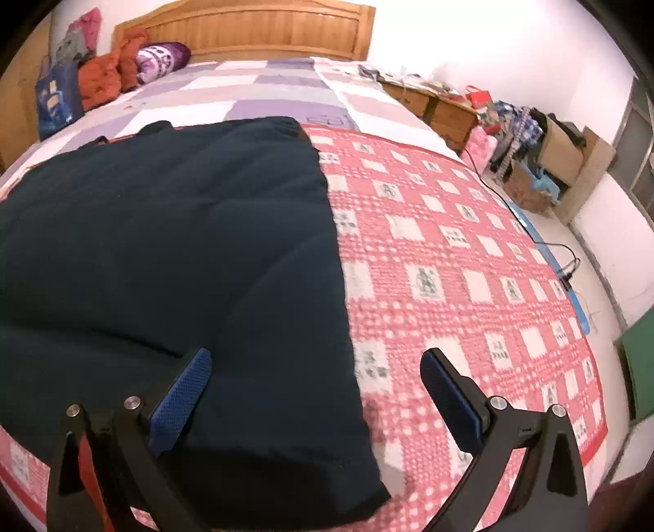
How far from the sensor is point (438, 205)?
1.163 feet

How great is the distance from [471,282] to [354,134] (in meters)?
0.396

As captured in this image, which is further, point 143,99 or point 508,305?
point 143,99

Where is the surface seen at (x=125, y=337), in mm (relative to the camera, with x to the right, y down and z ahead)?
(-120, 37, 118)

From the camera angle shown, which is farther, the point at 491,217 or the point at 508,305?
the point at 491,217

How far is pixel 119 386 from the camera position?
0.100m

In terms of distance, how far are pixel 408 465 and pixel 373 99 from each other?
3.637ft

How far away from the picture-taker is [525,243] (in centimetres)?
37.1

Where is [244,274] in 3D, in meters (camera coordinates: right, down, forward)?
(-0.046, -0.002, 0.151)

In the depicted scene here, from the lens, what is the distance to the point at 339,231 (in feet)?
0.875

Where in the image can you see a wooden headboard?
[254, 29]

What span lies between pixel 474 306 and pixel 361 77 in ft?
5.122

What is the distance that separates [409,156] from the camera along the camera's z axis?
1.516 ft

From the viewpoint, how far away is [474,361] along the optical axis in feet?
0.648

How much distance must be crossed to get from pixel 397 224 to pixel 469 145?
208.8 cm

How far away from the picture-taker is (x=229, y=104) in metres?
0.528

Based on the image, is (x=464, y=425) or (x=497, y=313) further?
(x=497, y=313)

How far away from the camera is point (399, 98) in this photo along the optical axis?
136.1 centimetres
